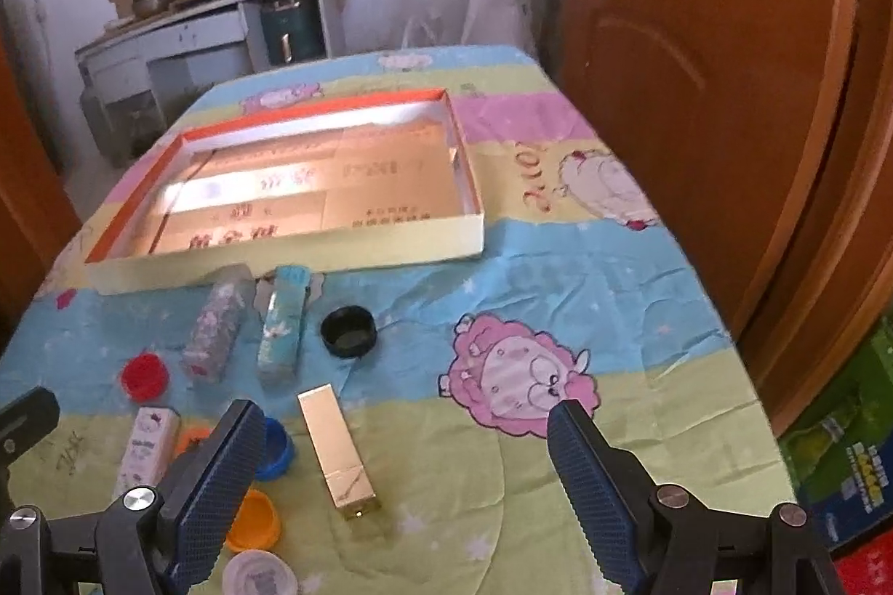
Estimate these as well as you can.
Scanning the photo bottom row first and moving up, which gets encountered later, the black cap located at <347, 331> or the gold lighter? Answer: the black cap
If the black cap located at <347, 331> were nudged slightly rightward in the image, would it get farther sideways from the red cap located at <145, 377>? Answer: yes
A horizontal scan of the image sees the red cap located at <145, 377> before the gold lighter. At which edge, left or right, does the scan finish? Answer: right
